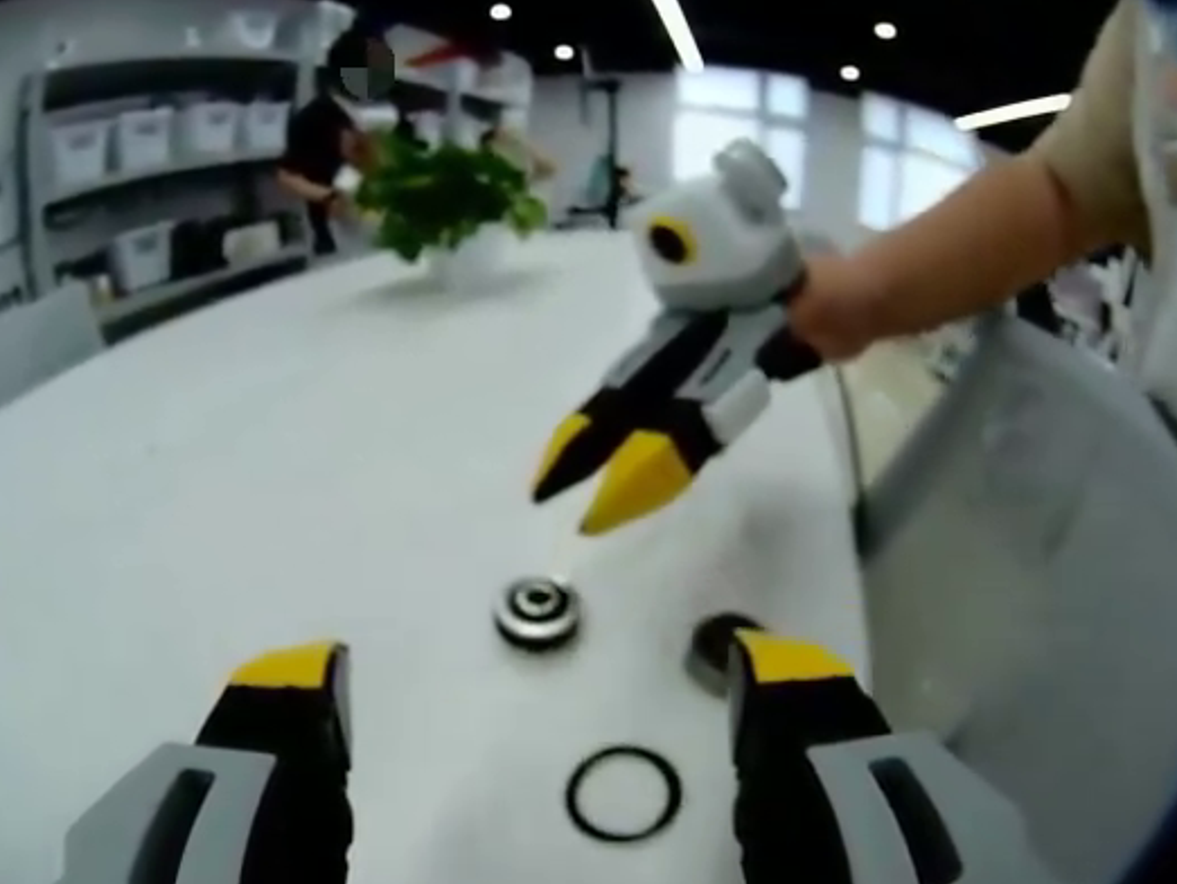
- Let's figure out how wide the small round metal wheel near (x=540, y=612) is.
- 4.0 centimeters
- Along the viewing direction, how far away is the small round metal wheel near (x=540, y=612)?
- I'd say 21.0 centimeters.
